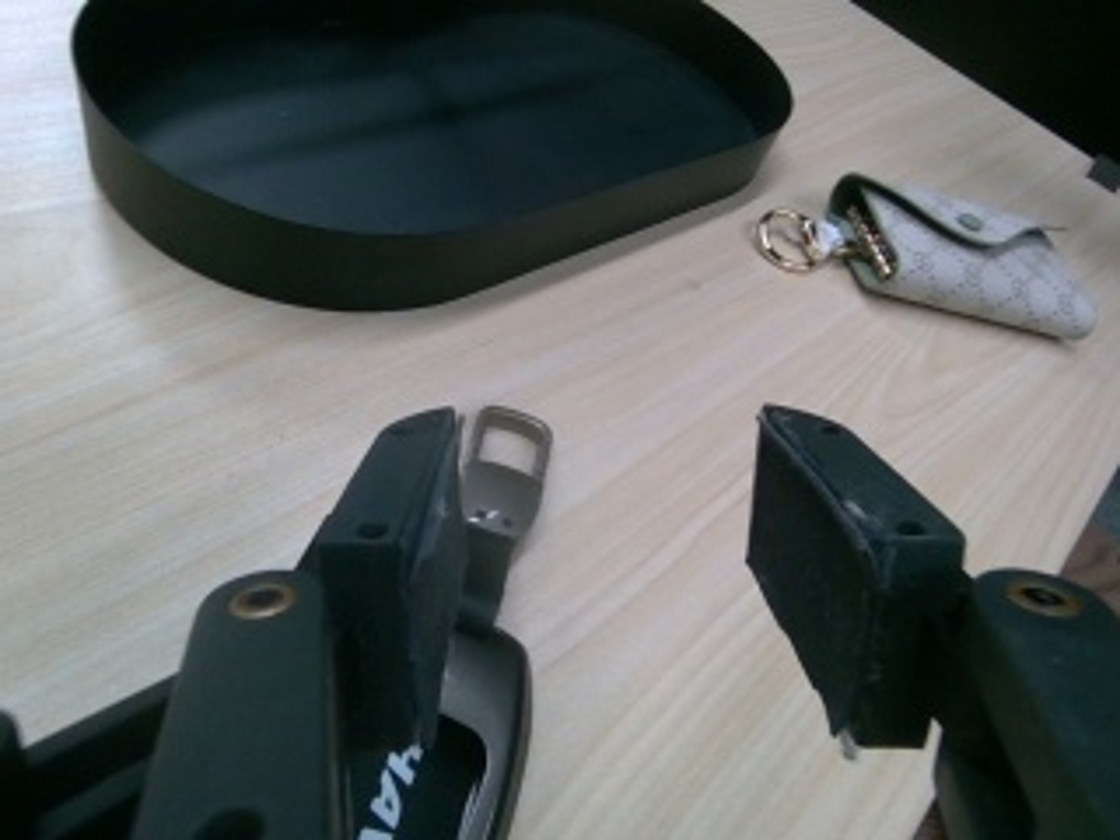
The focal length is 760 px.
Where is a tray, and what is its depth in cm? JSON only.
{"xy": [362, 152], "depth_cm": 26.6}
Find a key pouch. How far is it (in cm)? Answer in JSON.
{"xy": [939, 253], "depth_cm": 29.9}
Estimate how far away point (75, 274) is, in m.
0.20
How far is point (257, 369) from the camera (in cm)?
19.8
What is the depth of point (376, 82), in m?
0.29
